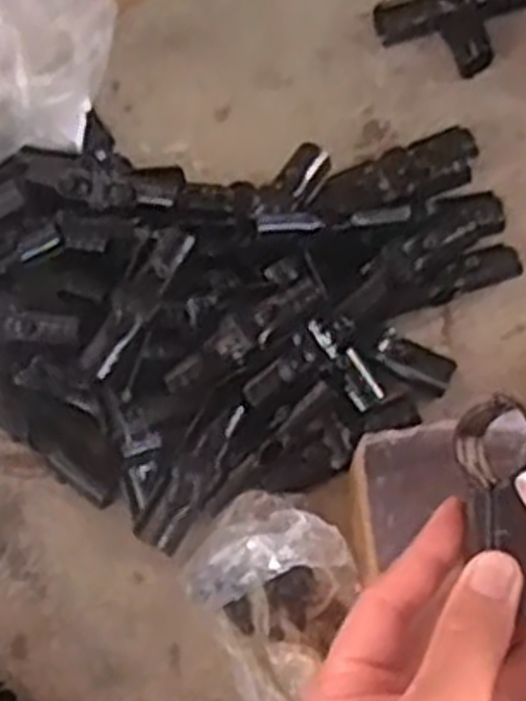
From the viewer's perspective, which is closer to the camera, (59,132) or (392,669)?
(392,669)

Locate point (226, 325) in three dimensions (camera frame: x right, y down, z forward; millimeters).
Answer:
(-27, -16, 790)

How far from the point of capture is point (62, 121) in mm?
916

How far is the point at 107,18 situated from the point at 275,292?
0.884ft

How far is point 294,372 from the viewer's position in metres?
0.799

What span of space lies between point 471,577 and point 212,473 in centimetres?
41.8

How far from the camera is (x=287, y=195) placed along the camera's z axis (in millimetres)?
869

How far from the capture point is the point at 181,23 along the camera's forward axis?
40.12 inches

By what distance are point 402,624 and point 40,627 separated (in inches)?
17.94

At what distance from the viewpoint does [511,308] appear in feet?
2.859

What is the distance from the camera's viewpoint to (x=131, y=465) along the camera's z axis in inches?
30.93

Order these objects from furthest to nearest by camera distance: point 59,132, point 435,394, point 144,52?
point 144,52, point 59,132, point 435,394

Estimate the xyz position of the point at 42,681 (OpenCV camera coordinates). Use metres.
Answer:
(-0.161, 0.239, 0.747)

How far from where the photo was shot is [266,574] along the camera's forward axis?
70.9cm

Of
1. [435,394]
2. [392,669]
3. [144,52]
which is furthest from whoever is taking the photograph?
[144,52]

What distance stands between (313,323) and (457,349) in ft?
0.428

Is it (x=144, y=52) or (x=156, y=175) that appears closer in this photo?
(x=156, y=175)

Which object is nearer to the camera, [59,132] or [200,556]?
[200,556]

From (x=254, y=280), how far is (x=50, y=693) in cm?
34.1

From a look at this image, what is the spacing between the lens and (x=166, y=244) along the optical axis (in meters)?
0.826

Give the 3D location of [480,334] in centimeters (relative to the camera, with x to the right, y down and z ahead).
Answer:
(17.1, -1.1, 86.1)

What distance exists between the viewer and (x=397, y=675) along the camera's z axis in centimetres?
37.4

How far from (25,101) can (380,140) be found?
0.968 feet
